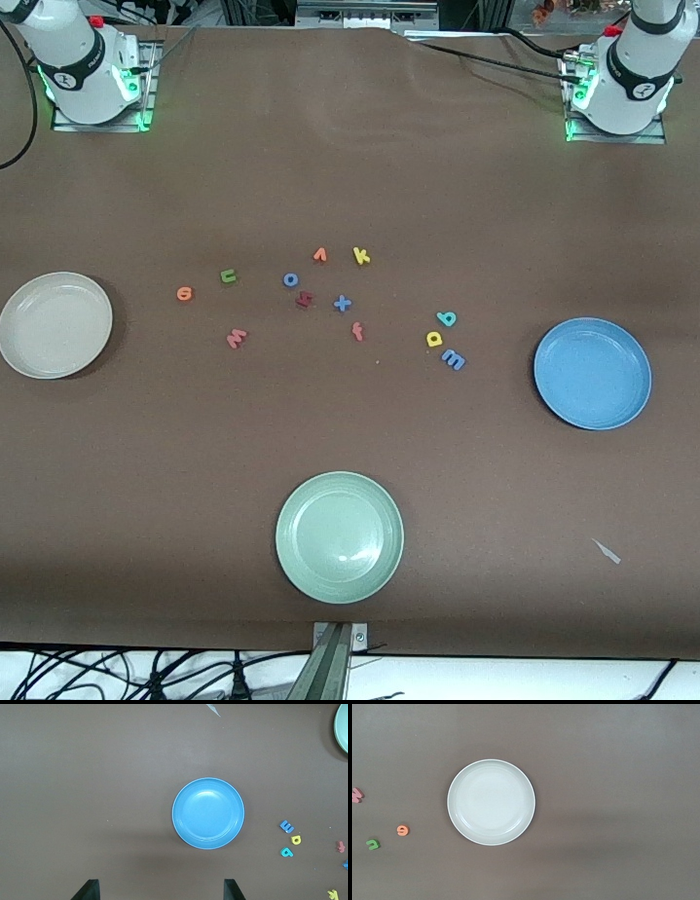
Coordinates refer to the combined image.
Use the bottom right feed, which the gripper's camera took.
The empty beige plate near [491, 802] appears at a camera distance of 56 centimeters.
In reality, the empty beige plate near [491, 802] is 20 centimeters wide.
